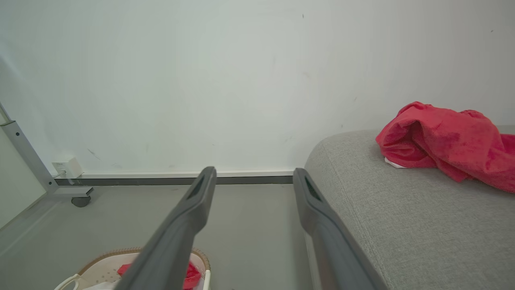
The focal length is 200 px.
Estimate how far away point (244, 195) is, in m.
0.813
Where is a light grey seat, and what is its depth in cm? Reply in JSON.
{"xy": [429, 224], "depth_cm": 22.4}
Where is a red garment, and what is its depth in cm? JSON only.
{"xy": [445, 139], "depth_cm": 23.9}
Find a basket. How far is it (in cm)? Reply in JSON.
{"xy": [97, 273], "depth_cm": 43.5}
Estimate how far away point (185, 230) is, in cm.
7.4
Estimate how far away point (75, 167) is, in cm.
86.8
